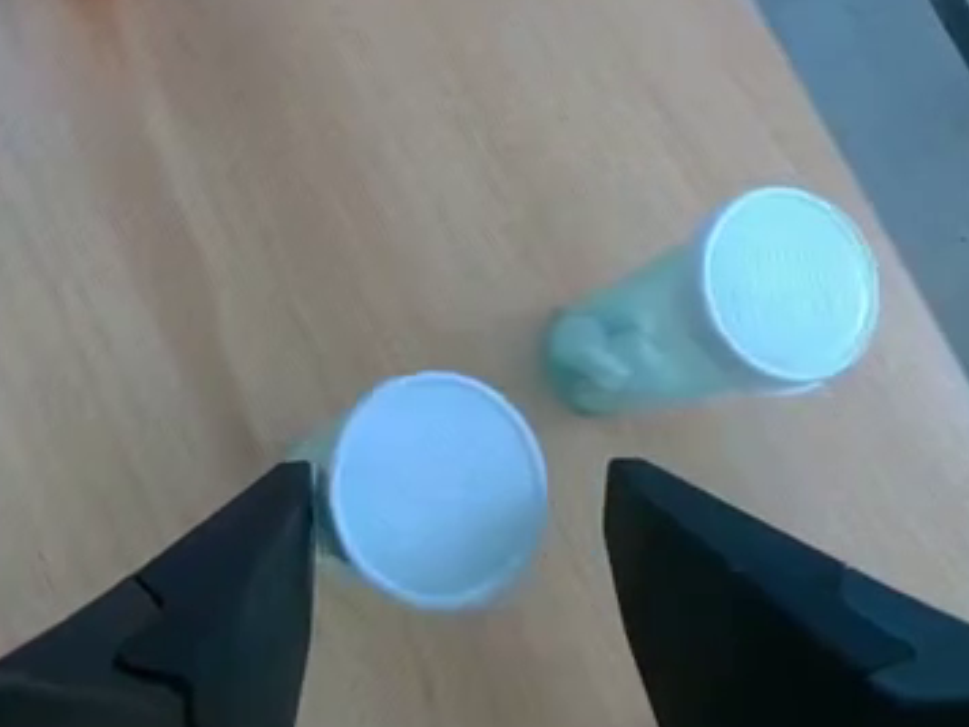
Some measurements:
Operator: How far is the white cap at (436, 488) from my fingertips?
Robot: 0.011 m
